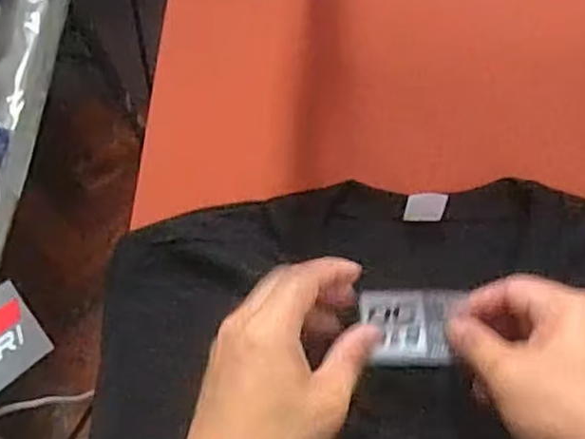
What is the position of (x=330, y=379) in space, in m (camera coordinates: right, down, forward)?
(0.021, 0.085, 0.380)

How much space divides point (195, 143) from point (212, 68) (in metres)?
0.066

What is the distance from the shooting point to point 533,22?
0.582 meters

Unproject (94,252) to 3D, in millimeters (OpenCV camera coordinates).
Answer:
(-279, 46, 1000)

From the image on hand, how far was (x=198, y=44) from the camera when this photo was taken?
1.852 feet

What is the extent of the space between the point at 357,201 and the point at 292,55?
0.142 metres

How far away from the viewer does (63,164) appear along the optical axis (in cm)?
96.6

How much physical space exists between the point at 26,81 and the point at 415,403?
20.72 inches

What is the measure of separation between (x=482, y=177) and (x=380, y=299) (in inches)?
5.14

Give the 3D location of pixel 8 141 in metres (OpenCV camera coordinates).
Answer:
(-0.280, -0.077, 0.698)

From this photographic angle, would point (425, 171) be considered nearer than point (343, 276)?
No

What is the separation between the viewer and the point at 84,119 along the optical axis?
962mm

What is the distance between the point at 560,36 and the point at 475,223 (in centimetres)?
19.2

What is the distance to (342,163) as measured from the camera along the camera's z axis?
524 mm

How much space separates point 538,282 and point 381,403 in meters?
0.124

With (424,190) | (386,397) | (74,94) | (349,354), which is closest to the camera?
(349,354)

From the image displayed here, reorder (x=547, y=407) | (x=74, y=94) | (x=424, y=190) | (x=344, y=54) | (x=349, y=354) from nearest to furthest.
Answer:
1. (x=547, y=407)
2. (x=349, y=354)
3. (x=424, y=190)
4. (x=344, y=54)
5. (x=74, y=94)

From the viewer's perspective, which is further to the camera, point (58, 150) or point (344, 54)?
point (58, 150)

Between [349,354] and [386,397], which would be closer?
[349,354]

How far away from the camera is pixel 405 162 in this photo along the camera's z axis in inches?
20.45

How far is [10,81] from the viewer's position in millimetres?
723

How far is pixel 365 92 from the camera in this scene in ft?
1.794

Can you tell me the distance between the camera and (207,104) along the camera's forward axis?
0.546 meters
